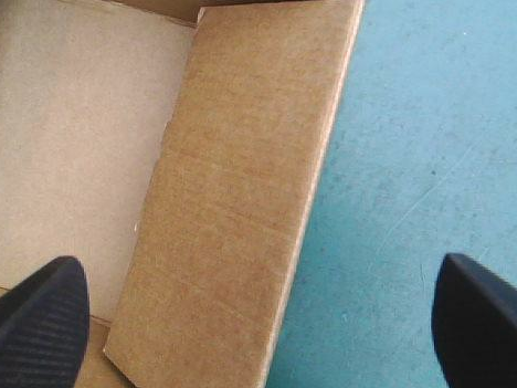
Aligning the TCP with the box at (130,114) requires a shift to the left.
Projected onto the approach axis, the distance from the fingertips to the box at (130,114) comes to 201 millimetres.
